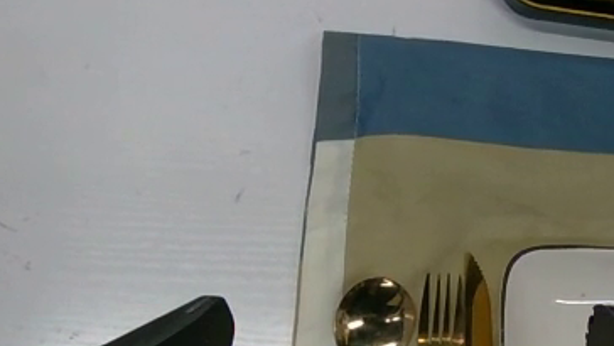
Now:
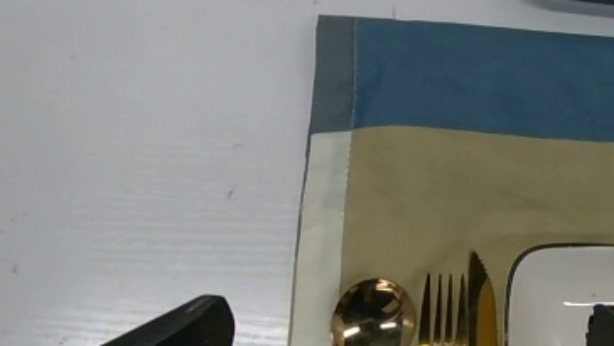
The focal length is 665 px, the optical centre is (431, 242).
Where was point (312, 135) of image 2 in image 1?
[317, 143]
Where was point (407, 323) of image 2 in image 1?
[409, 317]
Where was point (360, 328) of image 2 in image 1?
[364, 321]
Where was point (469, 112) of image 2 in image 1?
[466, 123]
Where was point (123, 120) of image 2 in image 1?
[135, 126]
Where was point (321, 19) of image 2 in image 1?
[326, 35]
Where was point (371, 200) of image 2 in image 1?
[373, 204]
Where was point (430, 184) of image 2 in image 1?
[429, 190]
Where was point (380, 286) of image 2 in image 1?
[384, 283]
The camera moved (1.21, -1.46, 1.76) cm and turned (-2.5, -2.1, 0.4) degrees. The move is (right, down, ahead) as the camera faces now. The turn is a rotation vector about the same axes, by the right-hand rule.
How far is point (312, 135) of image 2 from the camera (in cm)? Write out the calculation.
In image 1: (317, 143)
Lens distortion: small
Without the rotation = (317, 143) rotated by (2.5, 2.1, -0.4) degrees = (340, 114)
Shift in x = 340 - 312 = 28 px
Pixels from centre = 340 - 431 = -91 px
Depth = (focal length * move right - pixels from centre * move ahead) / shift = (665 * 1.21 - (-91) * 1.76) / 28 = (804.65 - (-160.16)) / 28 = 964.81 / 28 = 34.5 cm
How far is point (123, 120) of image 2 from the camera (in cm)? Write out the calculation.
In image 1: (135, 126)
Lens distortion: small
Without the rotation = (135, 126) rotated by (2.5, 2.1, -0.4) degrees = (161, 100)
Shift in x = 161 - 123 = 38 px
Pixels from centre = 161 - 431 = -270 px
Depth = (focal length * move right - pixels from centre * move ahead) / shift = (665 * 1.21 - (-270) * 1.76) / 38 = (804.65 - (-475.2)) / 38 = 1279.85 / 38 = 33.7 cm
